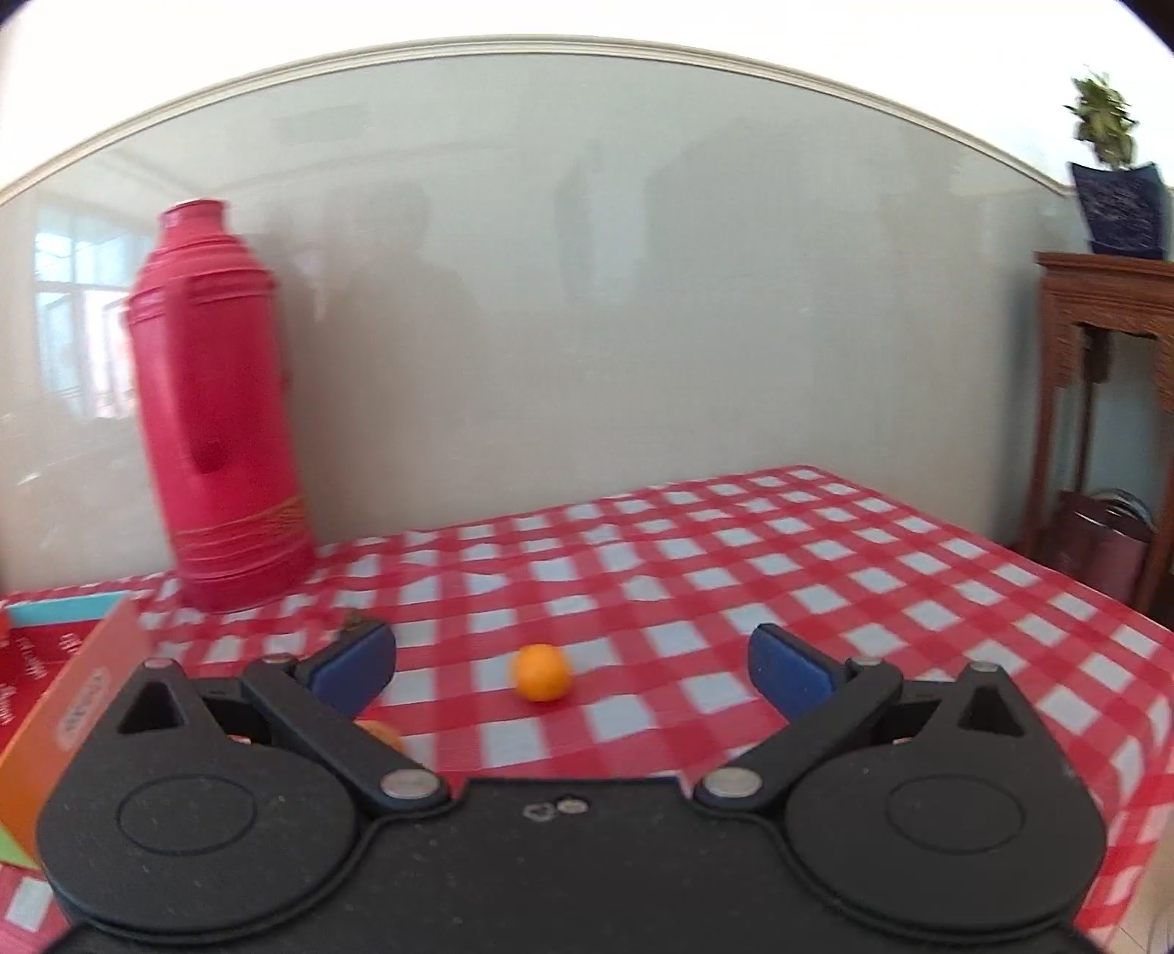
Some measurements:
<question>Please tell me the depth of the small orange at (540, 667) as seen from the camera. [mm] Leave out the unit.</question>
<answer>277</answer>
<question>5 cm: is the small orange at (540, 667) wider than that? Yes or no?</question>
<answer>no</answer>
